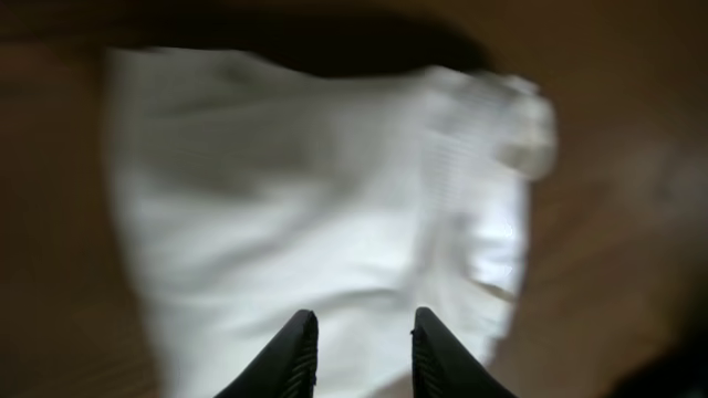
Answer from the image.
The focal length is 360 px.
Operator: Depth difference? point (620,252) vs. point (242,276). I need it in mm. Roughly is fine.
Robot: Approx. 74 mm
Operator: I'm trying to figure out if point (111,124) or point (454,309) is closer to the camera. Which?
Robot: Point (111,124)
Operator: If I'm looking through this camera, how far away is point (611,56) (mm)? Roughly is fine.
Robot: Approx. 236 mm
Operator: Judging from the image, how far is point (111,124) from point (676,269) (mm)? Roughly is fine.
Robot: Approx. 422 mm
